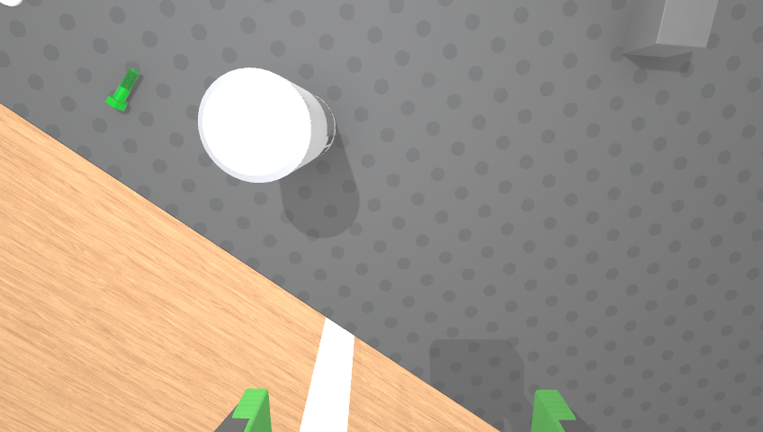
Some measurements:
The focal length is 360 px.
<question>What is the two-direction offset between the gripper axis and the can at <263, 125>? Measure in cm.</question>
<answer>left 6.2 cm; up 9.7 cm</answer>
<question>If I wanted my jaws lined up with the bolt at <123, 90>, how far would I slide sideways? Measure in cm.</question>
<answer>left 20.6 cm</answer>
<question>What's the planar correction from the current tool axis to the point at <530, 222>? Measure in cm.</question>
<answer>right 12.4 cm; up 1.6 cm</answer>
<question>Which is nearer the gripper: the point at <61, 4>, or the point at <249, 93>?</question>
<answer>the point at <249, 93></answer>
